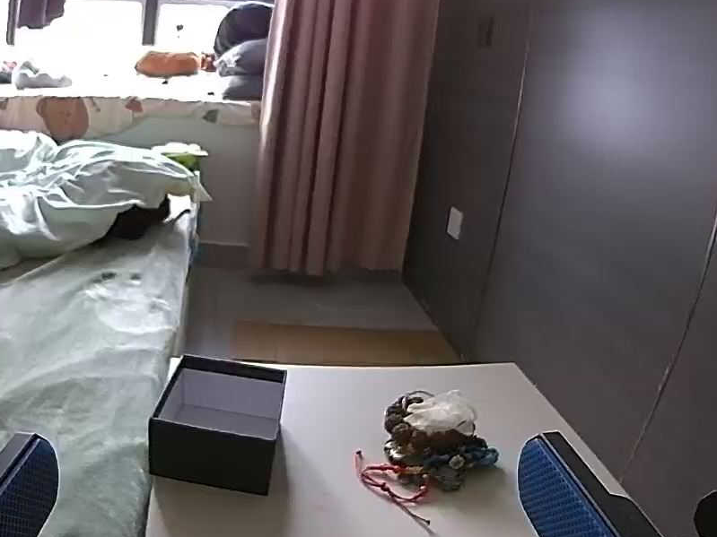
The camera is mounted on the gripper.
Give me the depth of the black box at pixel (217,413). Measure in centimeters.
47.3 cm or so.

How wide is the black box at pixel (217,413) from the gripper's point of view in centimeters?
My estimate is 10.6 cm.

